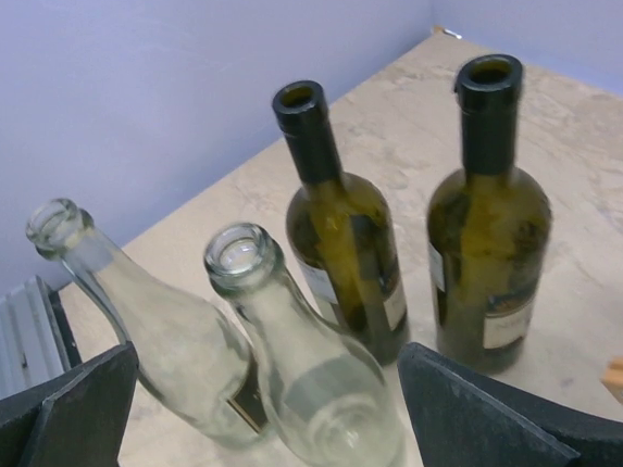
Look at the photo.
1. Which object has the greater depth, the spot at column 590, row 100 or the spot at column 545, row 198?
the spot at column 590, row 100
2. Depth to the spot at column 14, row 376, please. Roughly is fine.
21 in
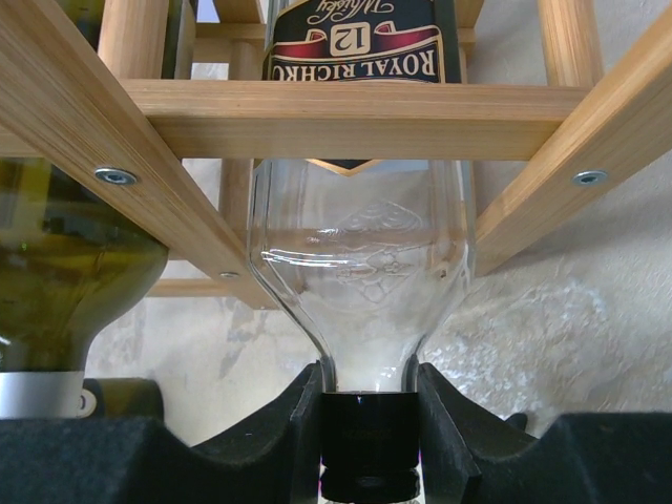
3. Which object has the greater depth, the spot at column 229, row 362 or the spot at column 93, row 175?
the spot at column 229, row 362
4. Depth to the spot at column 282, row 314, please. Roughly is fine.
12 in
